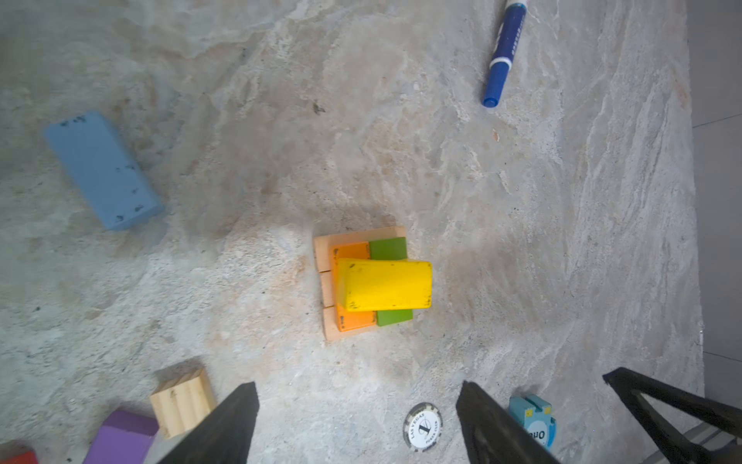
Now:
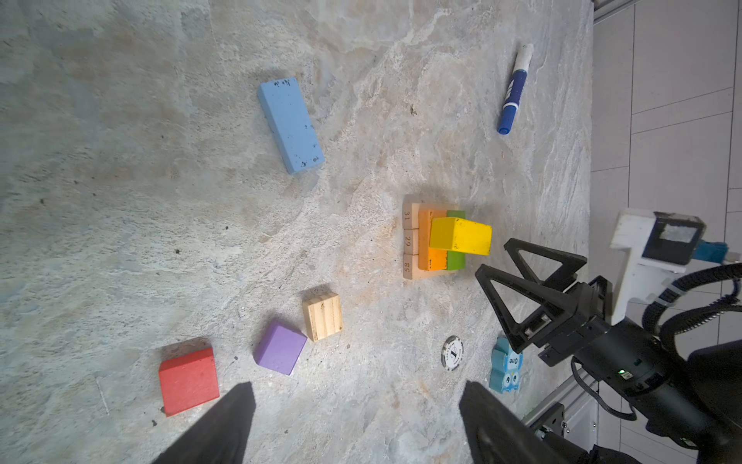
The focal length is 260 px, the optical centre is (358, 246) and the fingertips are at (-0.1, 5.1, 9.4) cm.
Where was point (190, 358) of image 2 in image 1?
out of view
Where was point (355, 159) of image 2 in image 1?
[225, 192]
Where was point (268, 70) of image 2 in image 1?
[75, 107]
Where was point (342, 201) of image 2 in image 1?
[209, 249]
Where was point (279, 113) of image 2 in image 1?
[72, 160]
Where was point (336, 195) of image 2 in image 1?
[198, 243]
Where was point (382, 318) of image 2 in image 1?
[292, 391]
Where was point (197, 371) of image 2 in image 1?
out of view
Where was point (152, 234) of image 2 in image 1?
out of view
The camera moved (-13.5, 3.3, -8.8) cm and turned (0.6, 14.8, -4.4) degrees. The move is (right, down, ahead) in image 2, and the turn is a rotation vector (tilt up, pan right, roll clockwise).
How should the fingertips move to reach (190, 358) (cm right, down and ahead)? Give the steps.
Match in image 1: out of view, so can't triangulate
Depth: about 17.4 cm
Right of the camera: about -11.2 cm
Down from the camera: about 6.9 cm
From the fingertips = (right, down, depth) - fingertips = (-11.2, 6.9, 17.4) - (-0.1, 5.1, 9.4) = (-11.1, 1.8, 8.0) cm
Would closing now pinch that exact spot? no
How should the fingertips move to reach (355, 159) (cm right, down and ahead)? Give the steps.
Match in image 1: (225, 192)
Lens distortion: small
With the camera's turn undone = (225, 192) rotated by (-0.6, -14.8, 4.4) degrees = (131, 170)
Shift in x = 131 - 355 = -224 px
Pixels from centre = 131 - 358 = -227 px
Depth = (focal length * move right - pixels from centre * move ahead) / shift = (260 * (-13.5) - (-227) * (-8.8)) / (-224) = (-3510 - 1997.6) / (-224) = -5507.6 / (-224) = 24.6 cm
Right of the camera: about -0.2 cm
Down from the camera: about -7.7 cm
From the fingertips = (right, down, depth) - fingertips = (-0.2, -7.7, 24.6) - (-0.1, 5.1, 9.4) = (-0.1, -12.8, 15.2) cm
Would closing now pinch that exact spot? no
